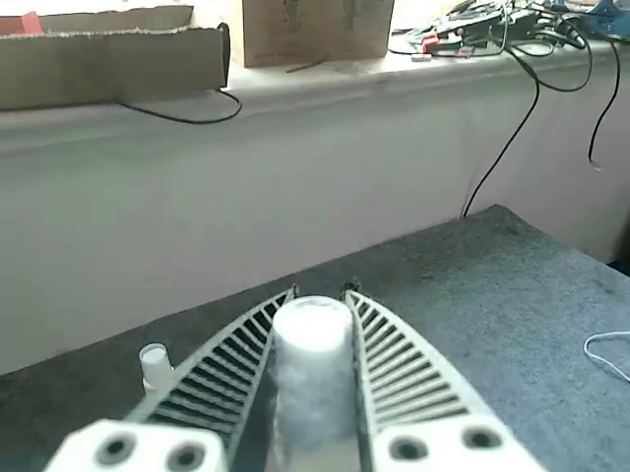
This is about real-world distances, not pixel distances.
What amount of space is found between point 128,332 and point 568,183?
797 millimetres

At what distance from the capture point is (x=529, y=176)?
2.501 feet

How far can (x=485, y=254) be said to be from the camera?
2.098 feet

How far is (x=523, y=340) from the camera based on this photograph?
0.500 metres

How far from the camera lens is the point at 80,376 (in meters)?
0.451

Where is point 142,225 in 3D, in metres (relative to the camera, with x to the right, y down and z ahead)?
(-0.172, -0.009, 0.447)

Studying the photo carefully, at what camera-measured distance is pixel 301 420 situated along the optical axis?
0.113 meters

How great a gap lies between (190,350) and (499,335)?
1.130 ft

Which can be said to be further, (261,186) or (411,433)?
(261,186)

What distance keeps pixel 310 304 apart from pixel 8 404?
43.9cm

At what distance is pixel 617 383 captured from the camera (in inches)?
17.73

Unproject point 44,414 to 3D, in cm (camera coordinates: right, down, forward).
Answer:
(-25.1, 16.7, 41.4)

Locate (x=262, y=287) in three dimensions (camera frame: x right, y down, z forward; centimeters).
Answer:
(-6.7, 6.8, 57.1)

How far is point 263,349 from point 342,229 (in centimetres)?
49.3

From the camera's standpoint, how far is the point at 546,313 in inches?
21.18

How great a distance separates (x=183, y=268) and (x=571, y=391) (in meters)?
0.422

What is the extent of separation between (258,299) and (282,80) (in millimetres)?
262

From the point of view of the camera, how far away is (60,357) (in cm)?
46.7

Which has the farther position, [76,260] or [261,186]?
[261,186]

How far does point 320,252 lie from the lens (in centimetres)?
59.9

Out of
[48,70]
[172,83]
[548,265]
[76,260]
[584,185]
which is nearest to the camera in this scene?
[48,70]

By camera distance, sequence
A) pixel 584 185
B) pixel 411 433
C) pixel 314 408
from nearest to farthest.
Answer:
1. pixel 411 433
2. pixel 314 408
3. pixel 584 185

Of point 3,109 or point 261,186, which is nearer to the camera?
point 3,109
